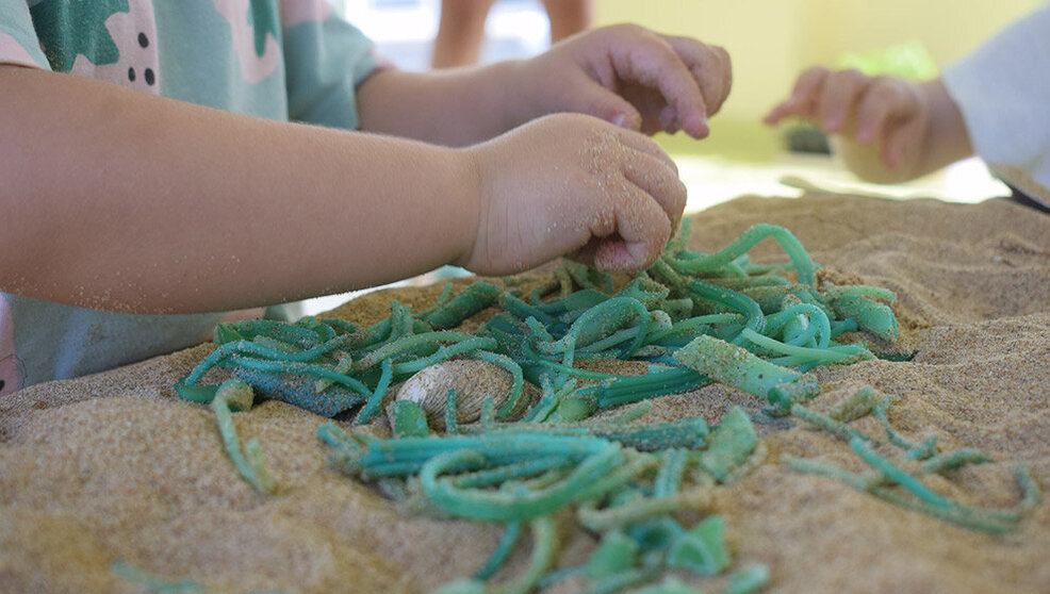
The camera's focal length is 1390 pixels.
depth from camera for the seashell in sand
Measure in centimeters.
54.8 centimetres
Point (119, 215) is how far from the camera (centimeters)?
54.2 centimetres
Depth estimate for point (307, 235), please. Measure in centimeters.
56.2 centimetres
